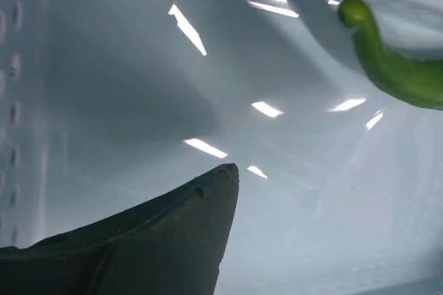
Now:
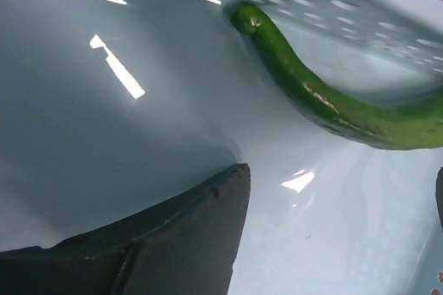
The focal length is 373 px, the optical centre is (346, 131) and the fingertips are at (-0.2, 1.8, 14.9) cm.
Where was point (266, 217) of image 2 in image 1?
[316, 166]
